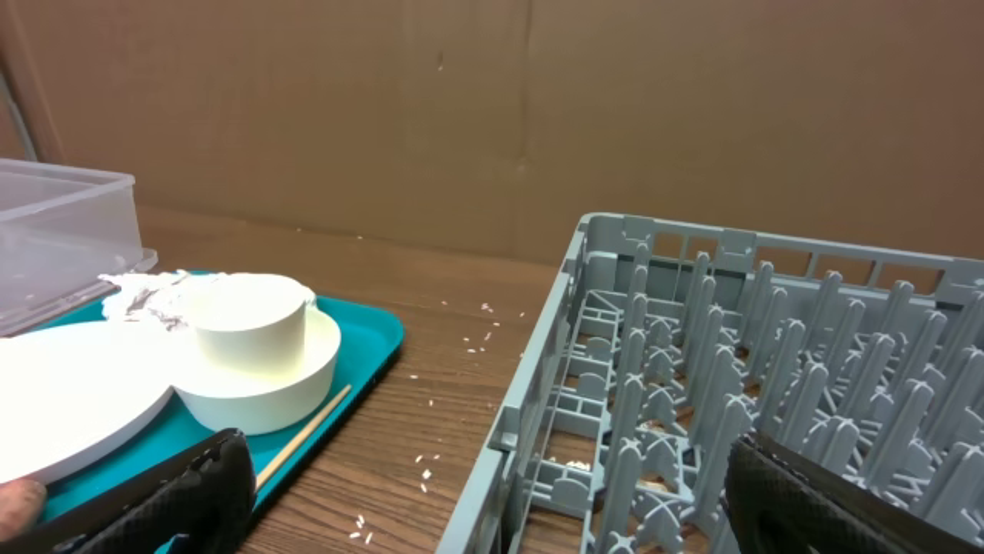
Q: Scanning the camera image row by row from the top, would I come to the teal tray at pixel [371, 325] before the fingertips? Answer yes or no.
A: Yes
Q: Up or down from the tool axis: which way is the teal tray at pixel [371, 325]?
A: Down
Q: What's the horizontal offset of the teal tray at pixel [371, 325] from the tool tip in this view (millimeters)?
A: Left: 113 mm
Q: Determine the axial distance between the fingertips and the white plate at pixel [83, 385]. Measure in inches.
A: 9.2 in
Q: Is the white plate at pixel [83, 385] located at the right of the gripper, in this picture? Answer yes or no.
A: No
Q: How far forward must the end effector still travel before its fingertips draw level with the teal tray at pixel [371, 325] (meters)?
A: 0.341 m
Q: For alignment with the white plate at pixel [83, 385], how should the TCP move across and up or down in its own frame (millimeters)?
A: Left: 309 mm; down: 161 mm
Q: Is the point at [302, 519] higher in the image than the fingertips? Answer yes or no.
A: No
